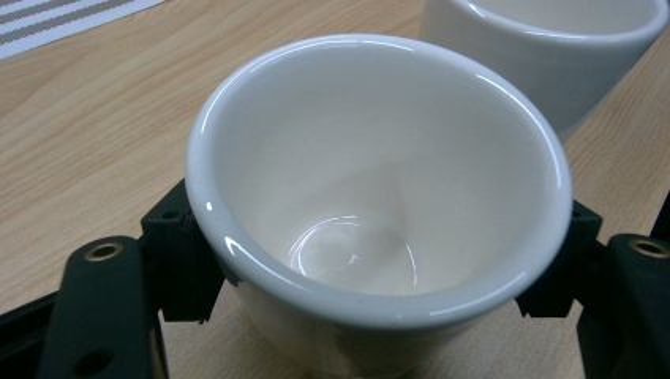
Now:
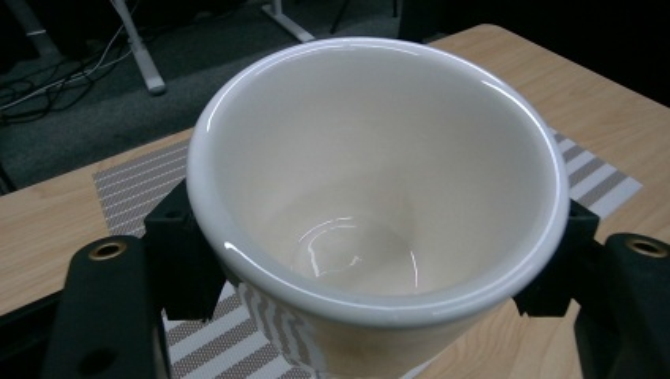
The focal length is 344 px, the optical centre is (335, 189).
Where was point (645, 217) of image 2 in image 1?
out of view
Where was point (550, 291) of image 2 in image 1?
on the gripper
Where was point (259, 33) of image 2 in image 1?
out of view
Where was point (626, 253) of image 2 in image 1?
on the gripper
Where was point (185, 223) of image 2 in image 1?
on the gripper
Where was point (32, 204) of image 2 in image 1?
out of view
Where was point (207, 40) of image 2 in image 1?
out of view
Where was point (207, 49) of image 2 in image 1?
out of view
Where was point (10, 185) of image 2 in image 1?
out of view
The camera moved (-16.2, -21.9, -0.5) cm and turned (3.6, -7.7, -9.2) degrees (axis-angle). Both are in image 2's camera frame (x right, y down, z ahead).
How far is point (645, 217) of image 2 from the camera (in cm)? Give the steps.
Same point in image 1: out of view, so can't triangulate
Depth ≈ 31.3 cm
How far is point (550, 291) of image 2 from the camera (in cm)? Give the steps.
Same point in image 1: it moves with the camera, so can't triangulate
Depth ≈ 7.9 cm
